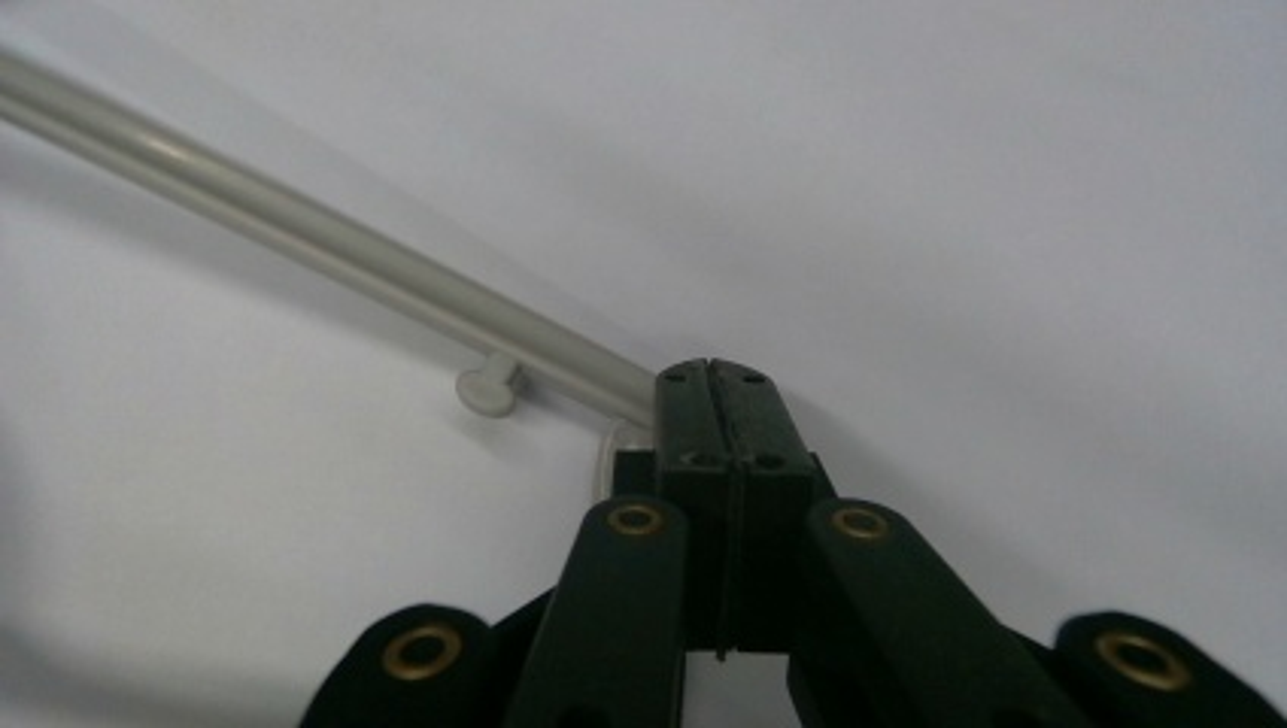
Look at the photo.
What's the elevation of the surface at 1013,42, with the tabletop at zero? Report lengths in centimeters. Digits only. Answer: 0.0
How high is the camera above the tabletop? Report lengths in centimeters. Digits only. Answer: 11.6
